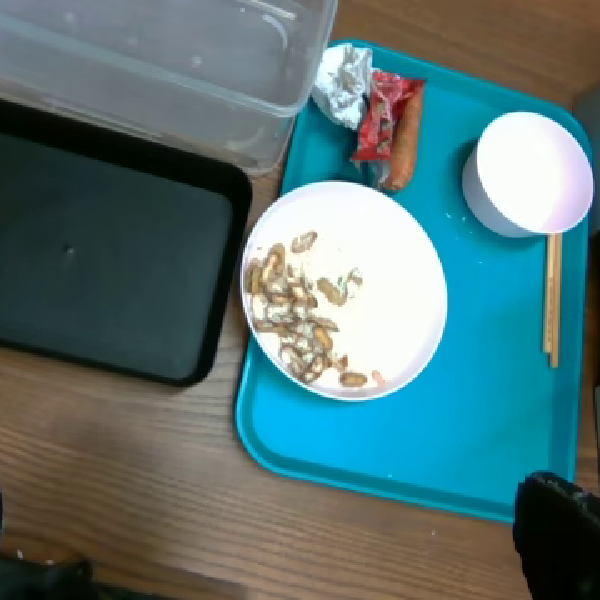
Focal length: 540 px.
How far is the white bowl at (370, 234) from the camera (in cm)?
45.0
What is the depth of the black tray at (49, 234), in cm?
44.2
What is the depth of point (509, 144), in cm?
51.5
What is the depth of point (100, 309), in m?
0.436
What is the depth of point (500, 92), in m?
0.545
